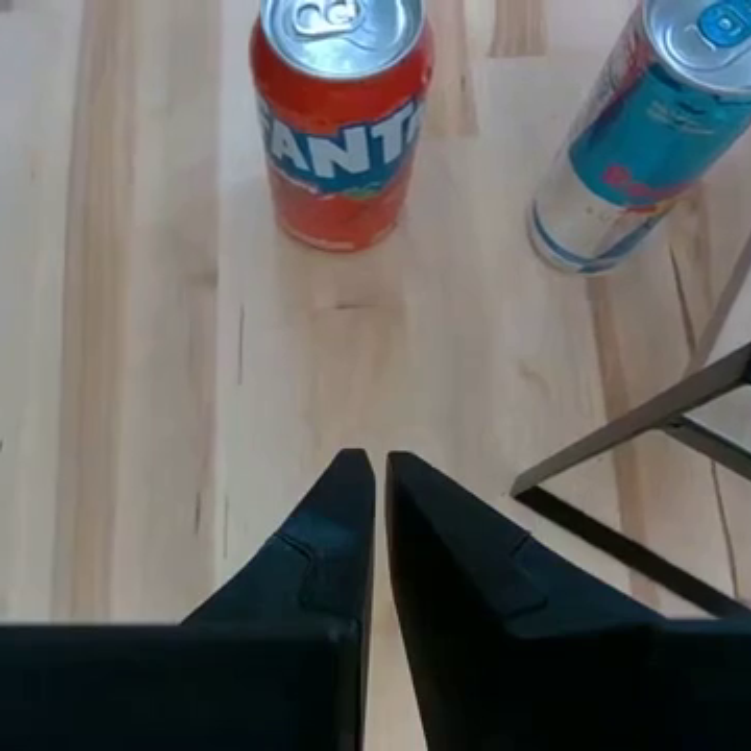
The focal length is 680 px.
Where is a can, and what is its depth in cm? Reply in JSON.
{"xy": [338, 51], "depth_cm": 22.0}
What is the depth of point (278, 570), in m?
0.067
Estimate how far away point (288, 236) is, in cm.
33.5
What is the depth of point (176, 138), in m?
0.351
